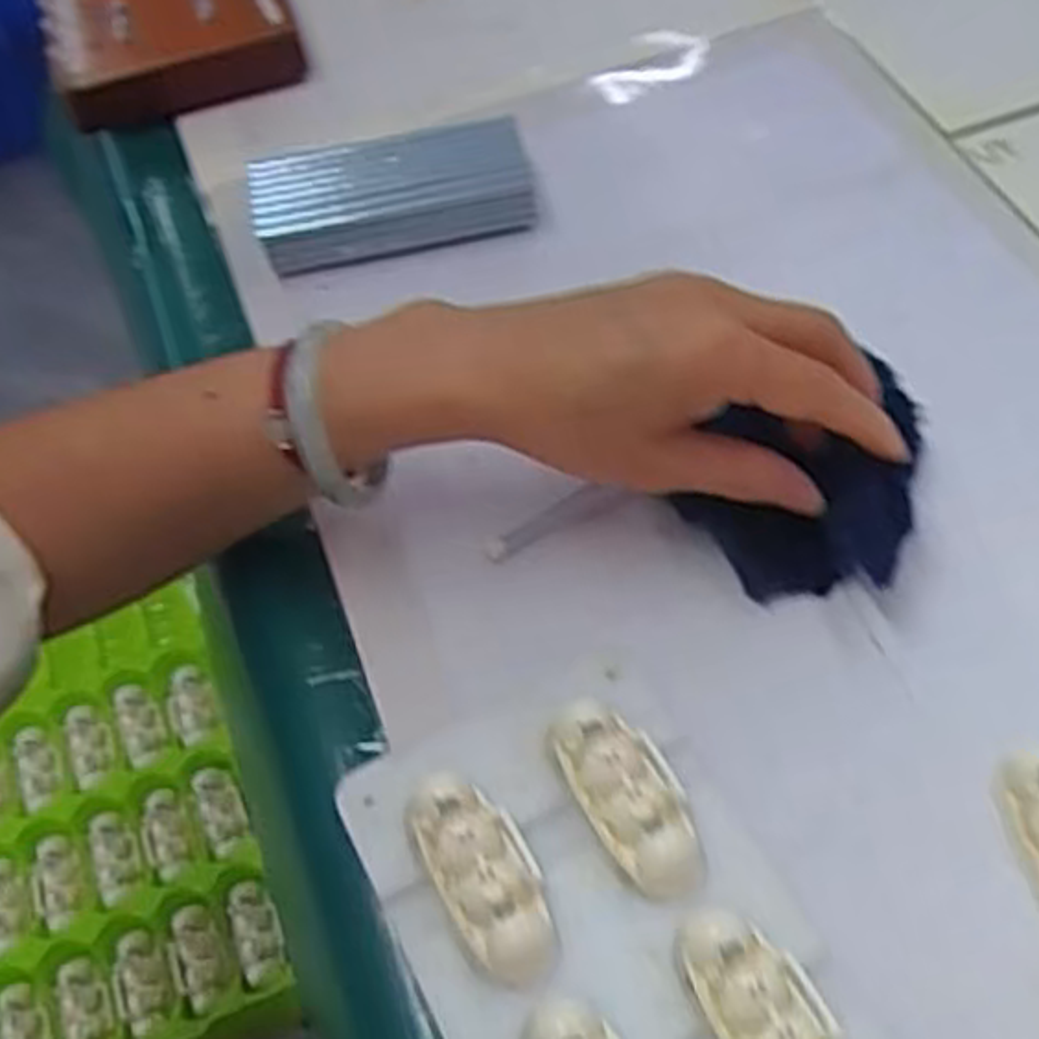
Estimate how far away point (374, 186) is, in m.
0.52
